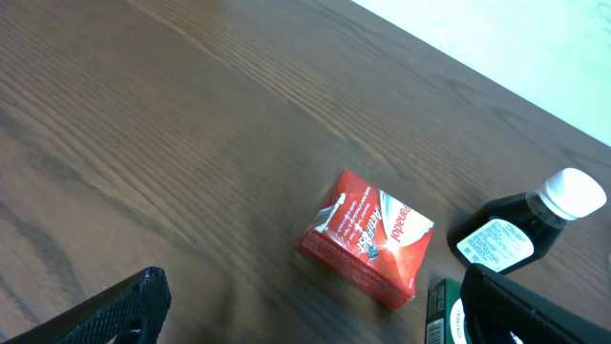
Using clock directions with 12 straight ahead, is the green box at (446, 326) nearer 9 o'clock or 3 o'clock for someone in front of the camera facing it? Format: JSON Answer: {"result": "9 o'clock"}
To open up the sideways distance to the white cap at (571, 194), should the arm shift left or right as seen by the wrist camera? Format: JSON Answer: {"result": "left"}
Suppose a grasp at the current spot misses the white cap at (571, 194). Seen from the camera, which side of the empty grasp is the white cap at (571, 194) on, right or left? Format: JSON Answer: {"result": "right"}
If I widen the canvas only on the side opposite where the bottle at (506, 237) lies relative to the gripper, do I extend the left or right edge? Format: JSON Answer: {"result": "left"}
